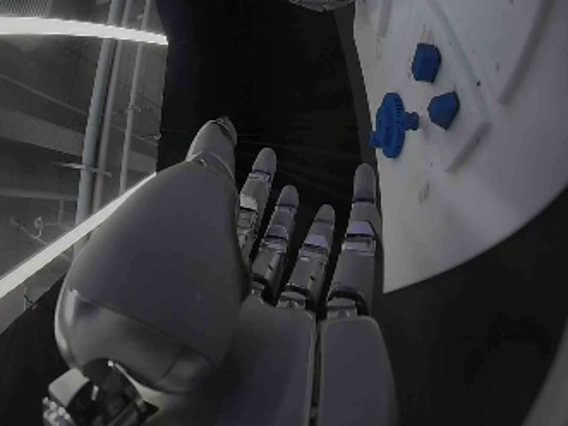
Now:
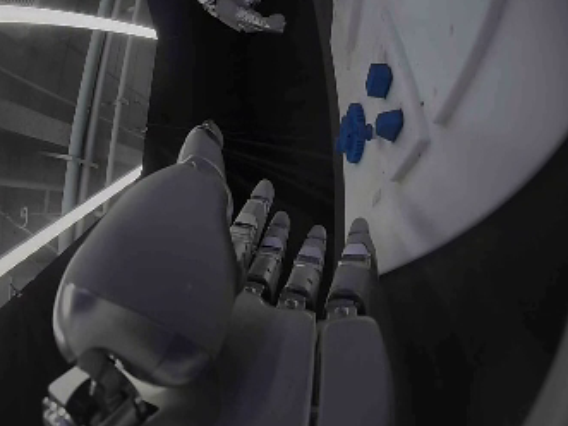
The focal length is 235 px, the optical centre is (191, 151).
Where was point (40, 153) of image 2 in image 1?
[53, 164]
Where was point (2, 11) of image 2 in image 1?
[12, 22]
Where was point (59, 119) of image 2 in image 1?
[71, 129]
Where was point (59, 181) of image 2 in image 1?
[72, 190]
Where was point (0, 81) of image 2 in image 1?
[12, 93]
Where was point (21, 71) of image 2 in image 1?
[32, 82]
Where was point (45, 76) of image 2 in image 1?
[56, 86]
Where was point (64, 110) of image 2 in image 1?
[76, 120]
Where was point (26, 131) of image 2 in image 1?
[39, 142]
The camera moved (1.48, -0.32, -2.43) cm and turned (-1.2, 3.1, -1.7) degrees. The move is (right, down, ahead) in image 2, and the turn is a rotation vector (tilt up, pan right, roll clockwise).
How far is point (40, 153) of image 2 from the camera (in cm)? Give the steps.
Match in image 1: (53, 164)
Lens distortion: too large to triangulate
Depth by eye ~ 221.1 cm
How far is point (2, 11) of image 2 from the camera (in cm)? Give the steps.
Match in image 1: (12, 22)
Lens distortion: too large to triangulate
Depth by eye ~ 113.2 cm
